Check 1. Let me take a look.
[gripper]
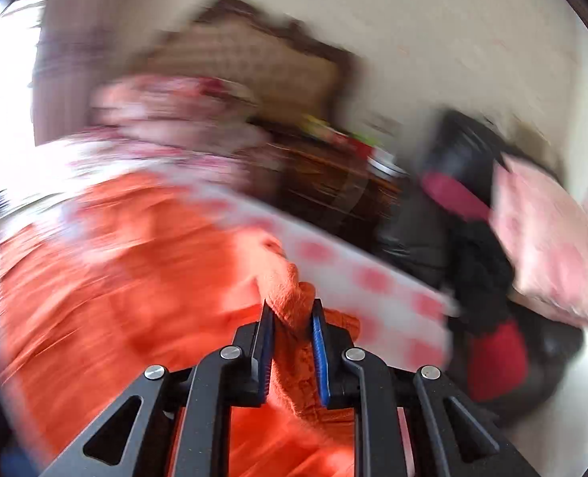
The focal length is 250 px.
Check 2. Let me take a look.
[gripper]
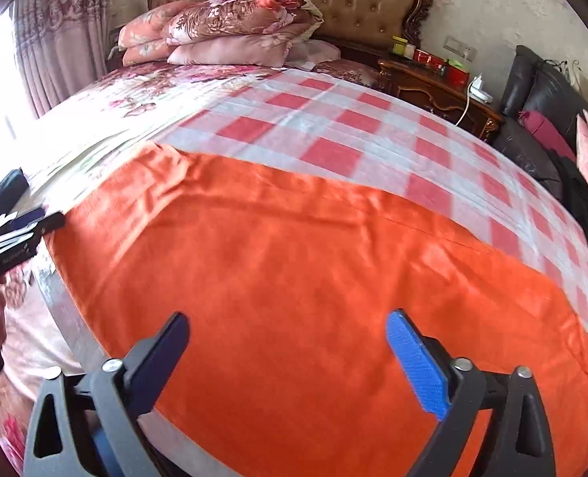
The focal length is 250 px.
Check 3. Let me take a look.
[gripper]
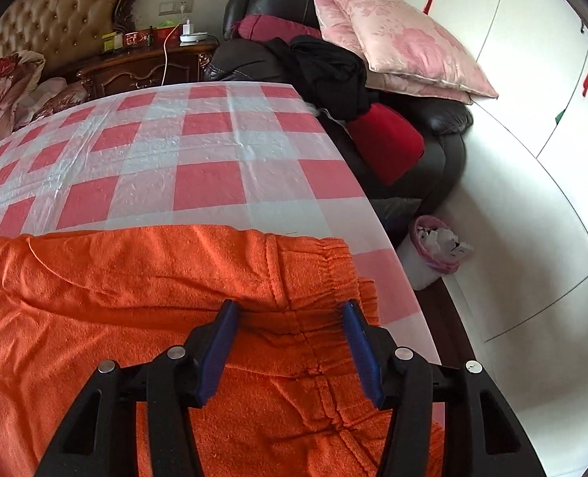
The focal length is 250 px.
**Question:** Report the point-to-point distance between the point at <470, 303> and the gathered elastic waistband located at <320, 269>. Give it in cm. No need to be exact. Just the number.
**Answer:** 98

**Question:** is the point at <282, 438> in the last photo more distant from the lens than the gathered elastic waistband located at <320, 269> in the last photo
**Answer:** No

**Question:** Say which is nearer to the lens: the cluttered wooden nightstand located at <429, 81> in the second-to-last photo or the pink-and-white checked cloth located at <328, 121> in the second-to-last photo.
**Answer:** pink-and-white checked cloth

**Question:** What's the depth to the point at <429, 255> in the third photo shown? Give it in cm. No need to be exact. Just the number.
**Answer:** 73

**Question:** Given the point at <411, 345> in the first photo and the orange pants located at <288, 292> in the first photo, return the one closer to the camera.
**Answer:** orange pants located at <288, 292> in the first photo

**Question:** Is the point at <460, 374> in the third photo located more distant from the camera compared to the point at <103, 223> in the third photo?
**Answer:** No

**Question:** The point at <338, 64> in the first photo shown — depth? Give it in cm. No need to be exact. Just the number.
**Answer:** 107

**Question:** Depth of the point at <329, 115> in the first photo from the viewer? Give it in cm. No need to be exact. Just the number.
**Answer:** 124

